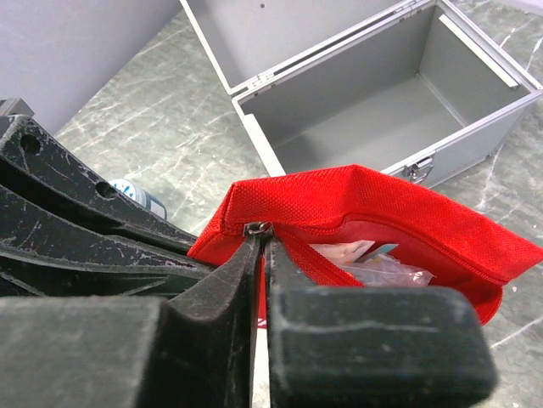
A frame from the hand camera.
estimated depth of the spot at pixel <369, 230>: 16.4 cm
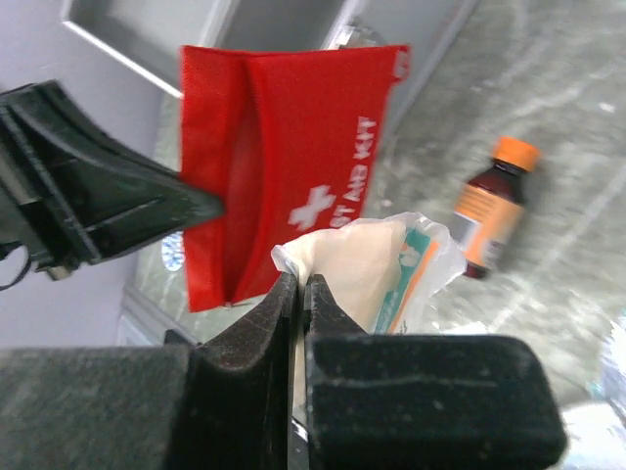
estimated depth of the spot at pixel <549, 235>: 27.2 cm
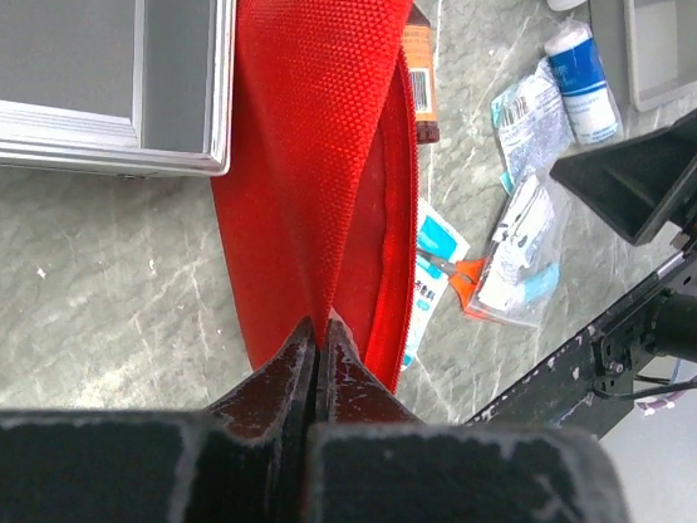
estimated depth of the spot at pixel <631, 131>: 44.0 cm
